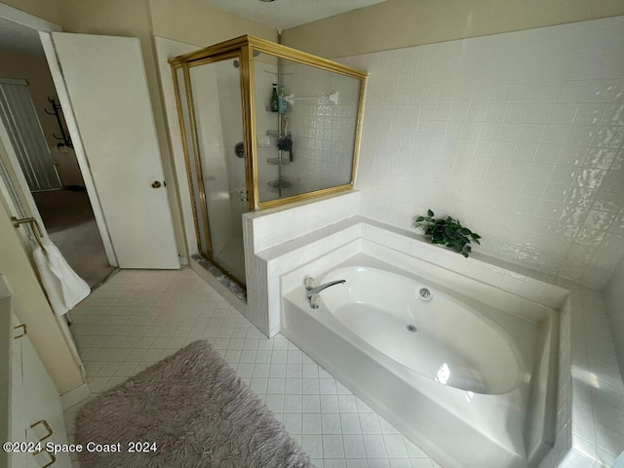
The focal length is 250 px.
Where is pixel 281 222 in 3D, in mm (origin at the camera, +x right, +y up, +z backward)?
(-209, 76, -1690)

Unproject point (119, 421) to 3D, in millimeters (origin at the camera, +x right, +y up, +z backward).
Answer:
(-948, -924, -1223)

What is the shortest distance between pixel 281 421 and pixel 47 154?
594 centimetres

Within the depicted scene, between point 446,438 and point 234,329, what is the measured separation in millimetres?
1374

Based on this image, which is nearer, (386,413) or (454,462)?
(454,462)

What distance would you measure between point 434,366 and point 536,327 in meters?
0.64

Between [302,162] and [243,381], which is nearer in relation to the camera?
[243,381]

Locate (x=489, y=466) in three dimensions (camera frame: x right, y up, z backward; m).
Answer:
(0.69, -0.90, -0.96)

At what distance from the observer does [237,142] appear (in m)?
1.72

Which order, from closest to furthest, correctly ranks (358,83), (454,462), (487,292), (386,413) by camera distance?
(454,462)
(386,413)
(487,292)
(358,83)

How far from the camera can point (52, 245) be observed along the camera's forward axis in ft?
3.50

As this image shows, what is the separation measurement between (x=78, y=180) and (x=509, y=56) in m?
6.34

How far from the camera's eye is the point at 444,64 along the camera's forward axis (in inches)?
62.4

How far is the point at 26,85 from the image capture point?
3.91m

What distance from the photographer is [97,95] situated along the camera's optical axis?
184cm

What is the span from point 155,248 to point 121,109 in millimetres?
1185

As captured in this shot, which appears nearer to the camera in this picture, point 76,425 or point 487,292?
point 76,425

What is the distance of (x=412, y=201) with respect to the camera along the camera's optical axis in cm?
196

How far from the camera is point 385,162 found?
203 cm

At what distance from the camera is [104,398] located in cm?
131

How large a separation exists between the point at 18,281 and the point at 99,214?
4.90ft

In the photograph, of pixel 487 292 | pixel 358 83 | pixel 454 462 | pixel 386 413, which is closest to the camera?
pixel 454 462

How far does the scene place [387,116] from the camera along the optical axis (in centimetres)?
192
